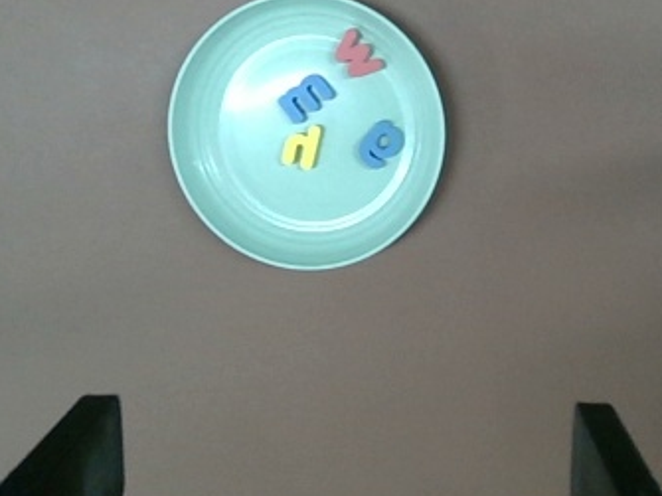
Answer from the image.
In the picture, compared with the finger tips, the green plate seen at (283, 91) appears higher.
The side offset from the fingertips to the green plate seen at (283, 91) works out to 2.9 in left.
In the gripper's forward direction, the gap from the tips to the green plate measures 16.2 in.
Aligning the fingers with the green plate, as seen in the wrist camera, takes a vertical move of 2.8 in up.
